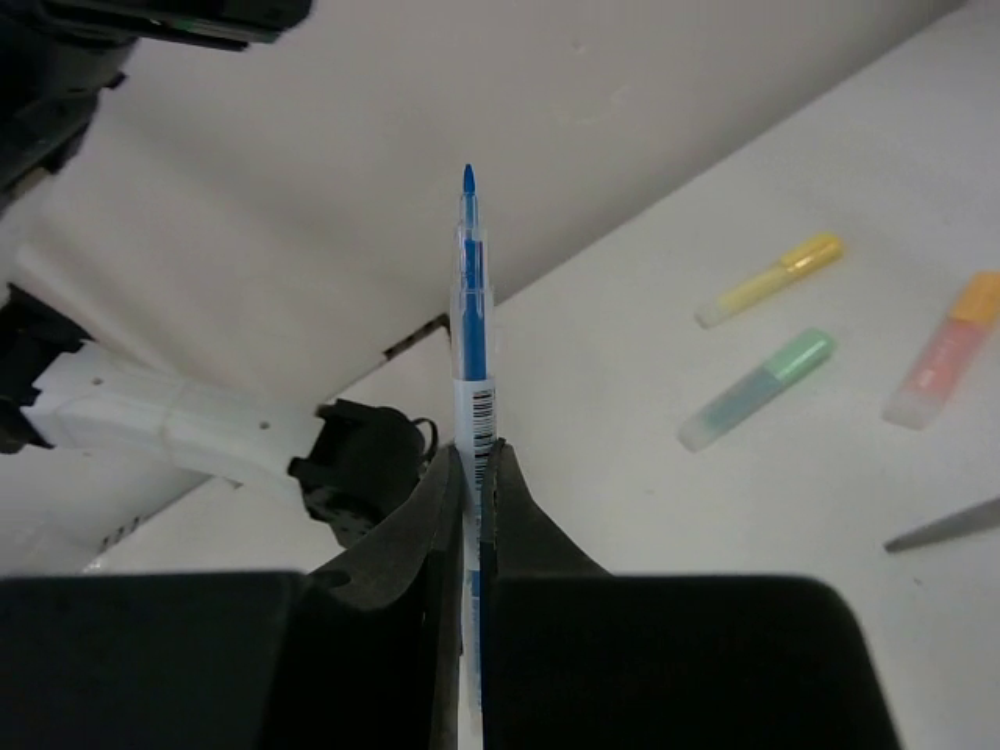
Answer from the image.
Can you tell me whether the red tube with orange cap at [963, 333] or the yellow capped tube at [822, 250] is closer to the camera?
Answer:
That's the red tube with orange cap.
